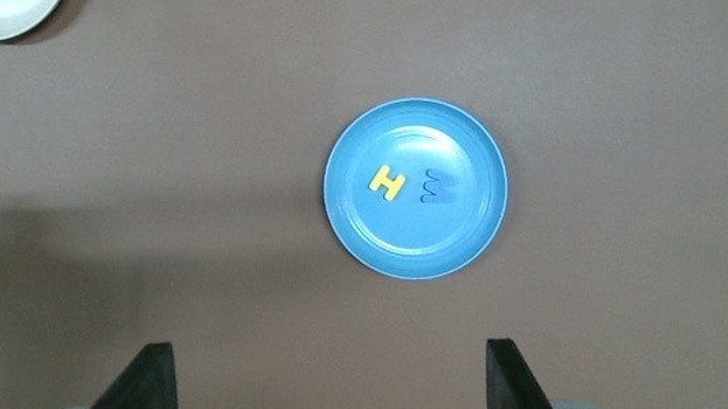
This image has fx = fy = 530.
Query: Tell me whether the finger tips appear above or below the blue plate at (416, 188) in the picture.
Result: below
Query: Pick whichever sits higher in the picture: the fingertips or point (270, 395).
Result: the fingertips
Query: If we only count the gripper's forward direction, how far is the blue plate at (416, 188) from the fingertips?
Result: roughly 42.4 centimeters
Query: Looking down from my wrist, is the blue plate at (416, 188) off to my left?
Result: no
